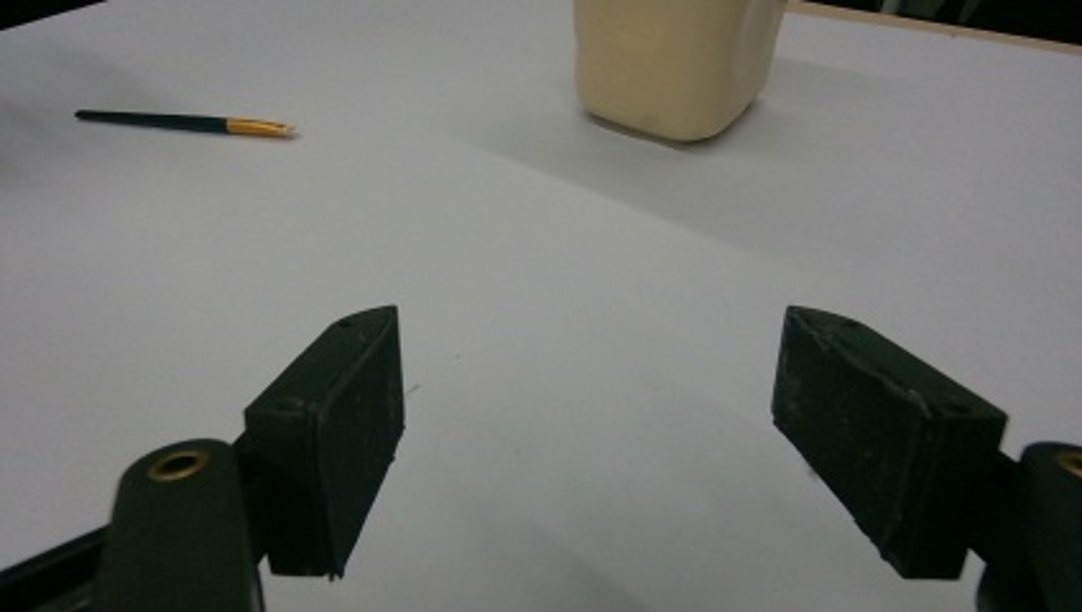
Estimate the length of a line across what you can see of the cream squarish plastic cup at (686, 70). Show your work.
Real span ≈ 9.4 cm
Edges: (578, 70), (766, 70)
Span in pixels = 766 - 578 = 188 px
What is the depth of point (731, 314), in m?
0.20
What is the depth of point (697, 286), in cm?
20.9
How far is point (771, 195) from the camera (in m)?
0.24
